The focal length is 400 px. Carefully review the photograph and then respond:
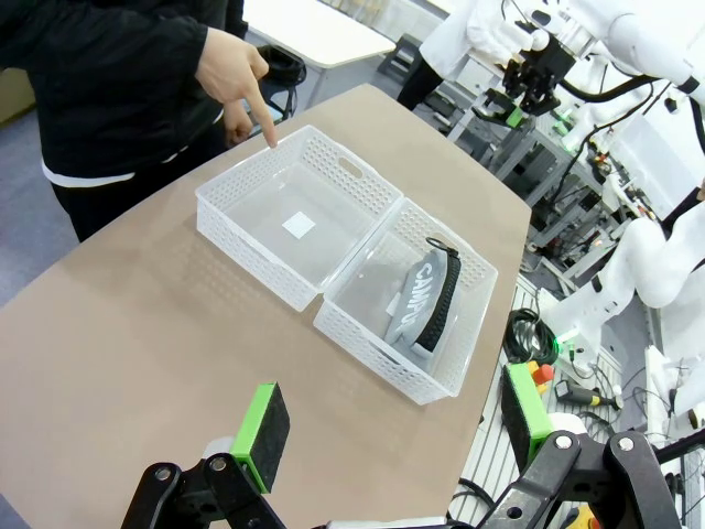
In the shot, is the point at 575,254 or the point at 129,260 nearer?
the point at 129,260

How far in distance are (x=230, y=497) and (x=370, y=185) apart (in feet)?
2.113

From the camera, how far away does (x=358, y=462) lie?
452 mm

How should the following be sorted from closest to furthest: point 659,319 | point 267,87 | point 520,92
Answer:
point 520,92 → point 267,87 → point 659,319

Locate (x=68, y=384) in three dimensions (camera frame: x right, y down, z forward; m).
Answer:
(-0.312, 0.124, 0.348)

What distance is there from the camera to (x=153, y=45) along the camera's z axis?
36.3 centimetres

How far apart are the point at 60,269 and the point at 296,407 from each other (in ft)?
1.145

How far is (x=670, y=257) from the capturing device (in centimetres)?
64.0

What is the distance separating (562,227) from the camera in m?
2.484

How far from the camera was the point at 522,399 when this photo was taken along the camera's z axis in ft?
0.359

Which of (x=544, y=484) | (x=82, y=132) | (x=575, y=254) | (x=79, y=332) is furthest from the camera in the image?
(x=575, y=254)

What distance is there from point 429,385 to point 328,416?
13.1 centimetres

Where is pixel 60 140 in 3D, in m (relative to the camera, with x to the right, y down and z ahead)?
(-0.443, -0.197, 0.465)

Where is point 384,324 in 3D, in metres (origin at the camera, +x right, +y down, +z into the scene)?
(0.047, 0.080, 0.591)

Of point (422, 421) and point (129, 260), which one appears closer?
point (129, 260)

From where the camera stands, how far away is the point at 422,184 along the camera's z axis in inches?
34.09

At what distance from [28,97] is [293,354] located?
2144 millimetres

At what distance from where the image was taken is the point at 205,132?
711mm

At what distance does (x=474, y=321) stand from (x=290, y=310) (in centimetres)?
27.9

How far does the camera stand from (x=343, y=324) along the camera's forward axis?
49.7 cm

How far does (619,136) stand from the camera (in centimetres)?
227.7

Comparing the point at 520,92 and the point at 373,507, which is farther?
the point at 520,92

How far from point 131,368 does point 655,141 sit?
121.70 inches
